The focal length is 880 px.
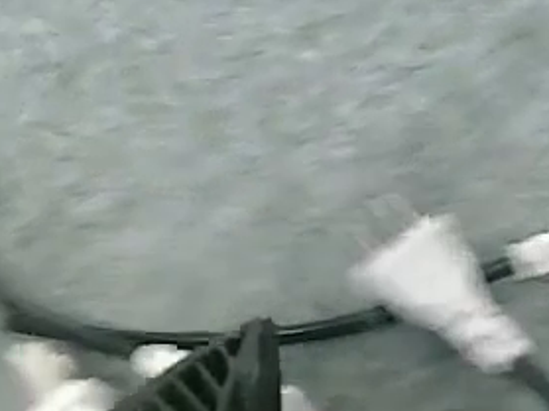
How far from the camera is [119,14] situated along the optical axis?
0.914 feet

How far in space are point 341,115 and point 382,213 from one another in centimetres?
3.4

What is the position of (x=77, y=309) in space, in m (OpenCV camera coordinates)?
(-0.047, 0.025, 0.221)

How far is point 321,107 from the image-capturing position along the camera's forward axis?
0.243 m

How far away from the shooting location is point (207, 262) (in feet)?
0.727

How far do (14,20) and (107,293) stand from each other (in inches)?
4.33

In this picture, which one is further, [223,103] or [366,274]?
[223,103]

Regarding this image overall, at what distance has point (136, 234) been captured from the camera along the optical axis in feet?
0.757

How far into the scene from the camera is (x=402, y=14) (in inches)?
10.10

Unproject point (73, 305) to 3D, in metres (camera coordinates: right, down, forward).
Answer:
(-0.049, 0.024, 0.222)

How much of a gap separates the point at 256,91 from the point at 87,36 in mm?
61

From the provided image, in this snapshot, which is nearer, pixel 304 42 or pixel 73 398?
pixel 73 398

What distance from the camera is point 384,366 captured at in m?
0.197

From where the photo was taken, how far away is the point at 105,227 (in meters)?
0.234

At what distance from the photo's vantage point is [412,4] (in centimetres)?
25.8

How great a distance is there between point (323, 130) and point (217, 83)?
0.037m

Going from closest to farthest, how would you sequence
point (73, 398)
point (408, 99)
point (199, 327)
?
point (73, 398) → point (199, 327) → point (408, 99)

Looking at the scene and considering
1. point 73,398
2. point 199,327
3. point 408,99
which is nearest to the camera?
point 73,398

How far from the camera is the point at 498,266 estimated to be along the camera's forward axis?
7.97 inches

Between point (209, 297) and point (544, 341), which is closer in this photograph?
point (544, 341)

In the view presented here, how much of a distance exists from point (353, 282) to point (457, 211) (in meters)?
0.032

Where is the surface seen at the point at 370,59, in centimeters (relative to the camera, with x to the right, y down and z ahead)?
(2.7, -4.1, 24.9)

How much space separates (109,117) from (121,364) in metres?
0.078
